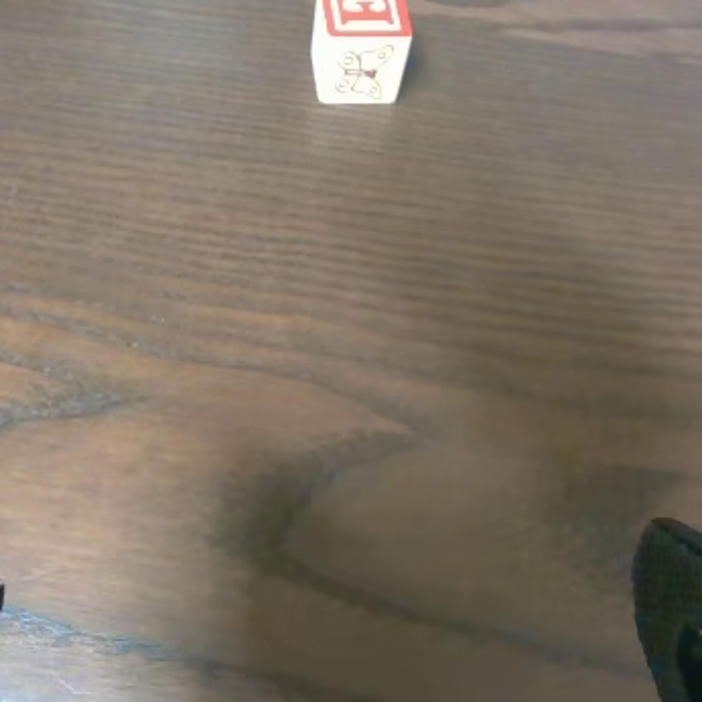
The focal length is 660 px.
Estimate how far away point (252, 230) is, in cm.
21.9
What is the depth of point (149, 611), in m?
0.165
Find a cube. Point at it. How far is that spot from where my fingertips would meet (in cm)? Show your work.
Where the fingertips would meet: pixel (303, 575), depth ≈ 9.5 cm
Cube: pixel (362, 39), depth ≈ 22.2 cm
Ahead = object depth − fingertip depth = 22.2 − 9.5 = 12.7 cm
Right of the fingertips ≈ 2.0 cm
Down from the fingertips ≈ -13.5 cm
Distance = √(ahead² + right² + down²) = √(12.7² + 2.0² + (-13.5)²) = 18.6 cm
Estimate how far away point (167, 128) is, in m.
0.236
